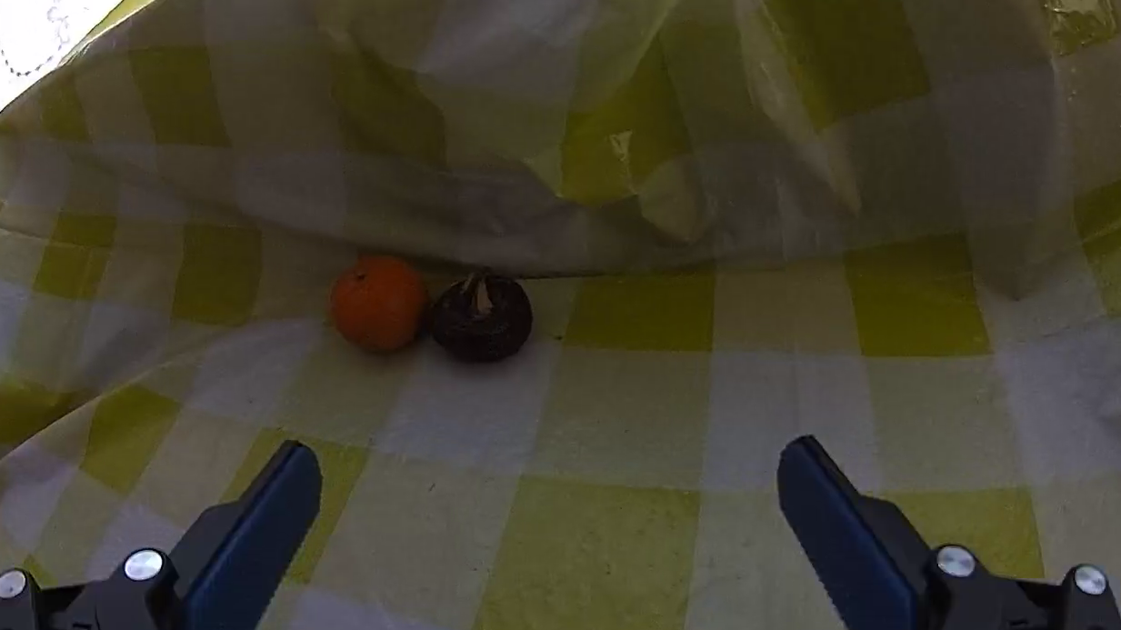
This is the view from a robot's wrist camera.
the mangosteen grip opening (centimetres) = 3.8
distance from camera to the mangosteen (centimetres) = 20.2
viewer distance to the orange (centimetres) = 21.2
